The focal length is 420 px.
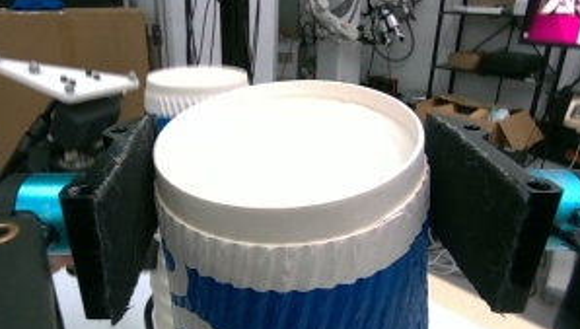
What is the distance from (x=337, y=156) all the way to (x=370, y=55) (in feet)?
12.88

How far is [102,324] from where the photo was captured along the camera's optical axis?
44.4 centimetres

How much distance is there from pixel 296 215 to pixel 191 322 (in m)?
0.04

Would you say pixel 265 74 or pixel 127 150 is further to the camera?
pixel 265 74

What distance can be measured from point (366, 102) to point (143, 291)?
468 mm

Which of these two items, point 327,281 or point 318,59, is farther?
point 318,59

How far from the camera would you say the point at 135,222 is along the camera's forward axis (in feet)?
0.28

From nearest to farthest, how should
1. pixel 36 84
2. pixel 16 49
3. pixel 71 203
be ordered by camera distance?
1. pixel 71 203
2. pixel 36 84
3. pixel 16 49

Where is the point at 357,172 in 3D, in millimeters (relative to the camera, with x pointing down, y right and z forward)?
(1, 12, 81)

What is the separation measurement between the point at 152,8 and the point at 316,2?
3.914 ft

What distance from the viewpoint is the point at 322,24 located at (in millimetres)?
2917

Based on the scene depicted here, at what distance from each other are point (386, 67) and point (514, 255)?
152.14 inches

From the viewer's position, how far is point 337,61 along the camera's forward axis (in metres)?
3.21

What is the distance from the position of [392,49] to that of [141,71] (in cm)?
237.0

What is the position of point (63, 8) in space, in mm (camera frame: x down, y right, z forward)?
(-694, -1010, 1805)

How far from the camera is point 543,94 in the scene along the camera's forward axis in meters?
2.90

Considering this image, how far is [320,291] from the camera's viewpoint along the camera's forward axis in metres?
0.07

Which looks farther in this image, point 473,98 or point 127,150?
point 473,98

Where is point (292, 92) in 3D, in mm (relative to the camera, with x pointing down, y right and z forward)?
(-21, 1, 124)

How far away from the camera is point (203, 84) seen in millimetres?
222

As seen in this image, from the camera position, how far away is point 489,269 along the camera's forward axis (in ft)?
0.27

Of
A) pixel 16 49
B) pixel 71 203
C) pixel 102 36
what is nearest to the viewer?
pixel 71 203

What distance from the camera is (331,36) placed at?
3.06 metres
